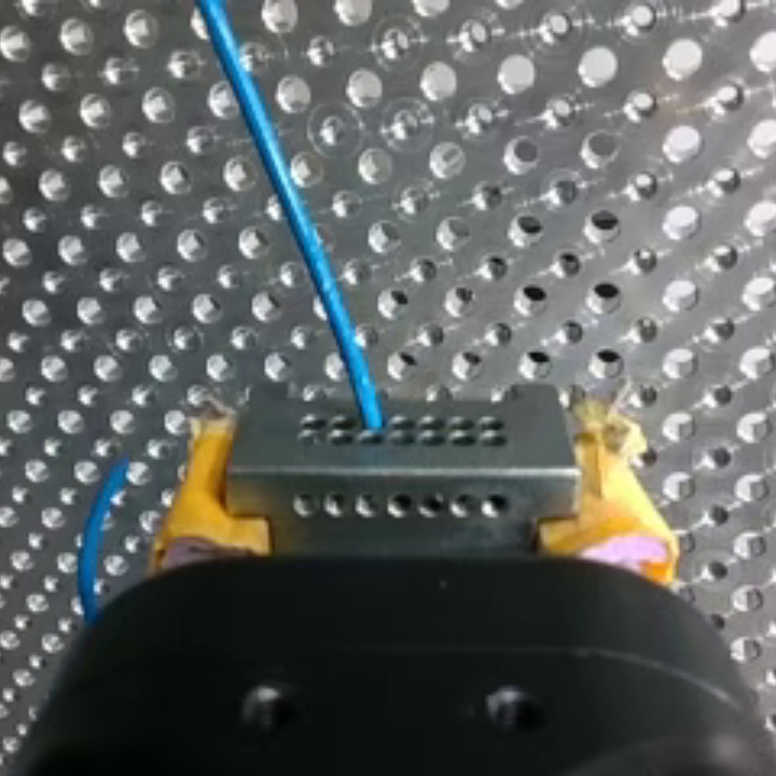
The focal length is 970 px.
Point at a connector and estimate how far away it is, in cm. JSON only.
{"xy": [396, 441], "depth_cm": 12.4}
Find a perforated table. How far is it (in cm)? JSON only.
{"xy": [764, 244], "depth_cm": 24.9}
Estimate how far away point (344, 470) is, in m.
0.12
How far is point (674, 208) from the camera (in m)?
0.25
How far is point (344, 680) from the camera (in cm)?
7.6
